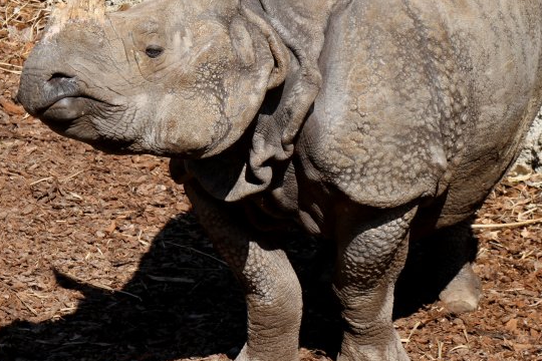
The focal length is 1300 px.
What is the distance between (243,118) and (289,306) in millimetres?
1159

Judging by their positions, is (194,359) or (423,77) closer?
(423,77)

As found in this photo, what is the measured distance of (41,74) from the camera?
12.5 feet

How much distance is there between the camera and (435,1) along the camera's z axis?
440 cm

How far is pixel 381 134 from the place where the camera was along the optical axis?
4281mm

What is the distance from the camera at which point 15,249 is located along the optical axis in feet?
20.2

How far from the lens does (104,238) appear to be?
6.37m

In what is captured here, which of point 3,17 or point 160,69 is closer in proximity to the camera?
point 160,69

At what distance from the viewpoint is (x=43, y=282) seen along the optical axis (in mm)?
5963

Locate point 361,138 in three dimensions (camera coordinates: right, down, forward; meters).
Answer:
(0.30, -0.14, 4.27)

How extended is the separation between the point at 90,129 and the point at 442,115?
122 centimetres

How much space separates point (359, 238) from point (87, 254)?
2.02m

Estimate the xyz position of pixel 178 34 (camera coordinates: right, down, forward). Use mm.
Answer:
(-284, -447, 3967)

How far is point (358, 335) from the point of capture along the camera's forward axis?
16.6ft

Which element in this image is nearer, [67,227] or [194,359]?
[194,359]

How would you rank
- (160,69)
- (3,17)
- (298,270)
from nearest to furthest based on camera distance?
(160,69) < (298,270) < (3,17)

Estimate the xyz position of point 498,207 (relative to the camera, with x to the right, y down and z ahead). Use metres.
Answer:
(1.18, 0.14, 6.74)

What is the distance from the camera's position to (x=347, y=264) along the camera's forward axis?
4.71m

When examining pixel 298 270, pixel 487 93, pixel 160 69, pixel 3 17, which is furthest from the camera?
pixel 3 17

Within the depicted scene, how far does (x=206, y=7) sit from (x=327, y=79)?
474 millimetres

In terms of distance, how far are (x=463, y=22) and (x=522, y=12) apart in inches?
16.9

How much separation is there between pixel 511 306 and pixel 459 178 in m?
1.22

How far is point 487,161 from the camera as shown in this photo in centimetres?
492
